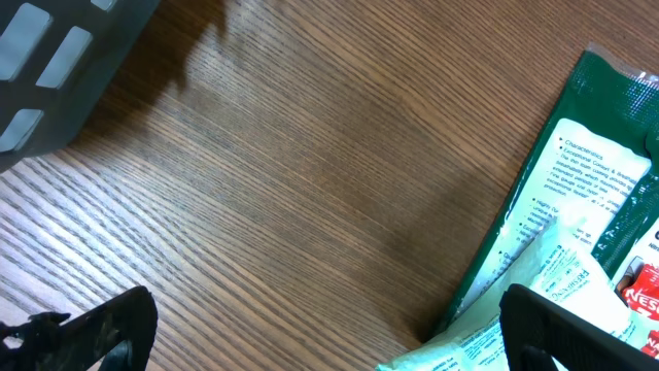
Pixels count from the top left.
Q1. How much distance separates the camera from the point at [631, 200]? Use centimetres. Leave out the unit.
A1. 17.5

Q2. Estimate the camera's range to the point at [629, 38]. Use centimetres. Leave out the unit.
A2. 18.1

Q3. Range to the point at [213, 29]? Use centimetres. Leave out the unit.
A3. 17.4

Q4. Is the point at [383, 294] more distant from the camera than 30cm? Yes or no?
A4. no

